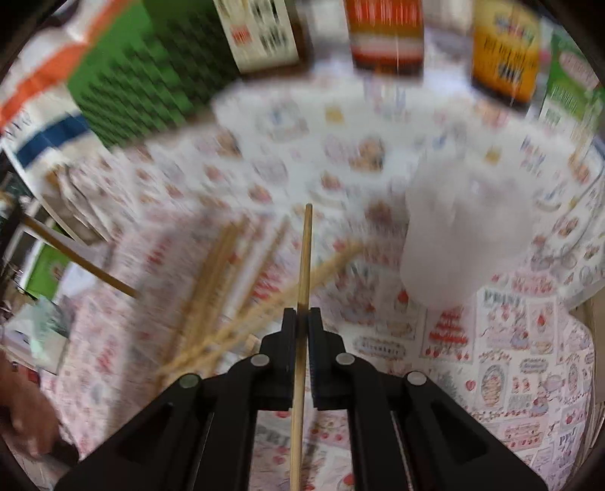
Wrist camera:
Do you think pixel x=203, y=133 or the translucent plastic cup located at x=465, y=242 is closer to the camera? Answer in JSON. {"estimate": "translucent plastic cup located at x=465, y=242"}
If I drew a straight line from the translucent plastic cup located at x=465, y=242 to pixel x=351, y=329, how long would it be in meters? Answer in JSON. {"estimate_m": 0.116}
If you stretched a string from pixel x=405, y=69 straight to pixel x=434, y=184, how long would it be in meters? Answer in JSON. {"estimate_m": 0.094}
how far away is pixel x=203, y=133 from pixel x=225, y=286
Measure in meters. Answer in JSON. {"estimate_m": 0.155}
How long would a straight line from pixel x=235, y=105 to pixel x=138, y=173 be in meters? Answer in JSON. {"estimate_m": 0.202}
